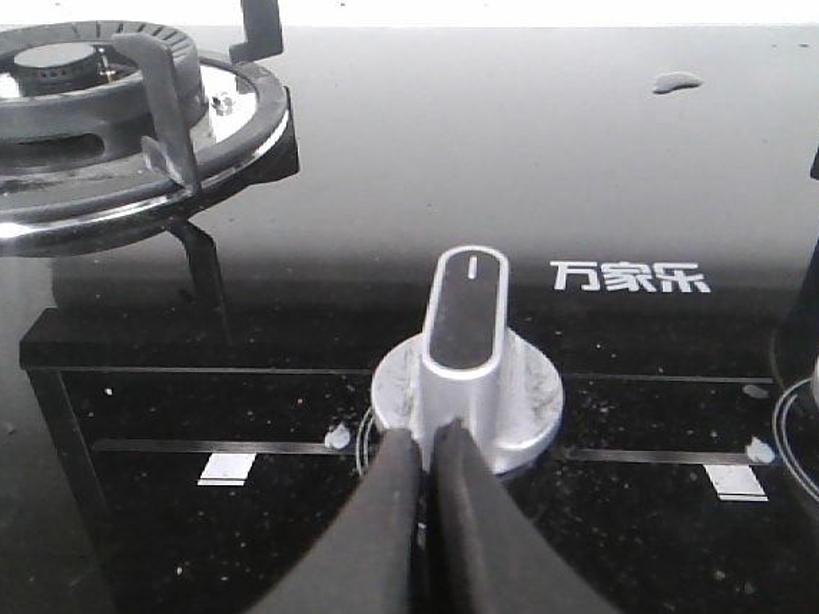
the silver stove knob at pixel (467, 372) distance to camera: 12.3 centimeters
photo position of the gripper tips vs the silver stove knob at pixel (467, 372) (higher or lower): Lower
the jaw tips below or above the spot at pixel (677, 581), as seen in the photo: Above
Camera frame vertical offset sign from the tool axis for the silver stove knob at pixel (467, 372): Up
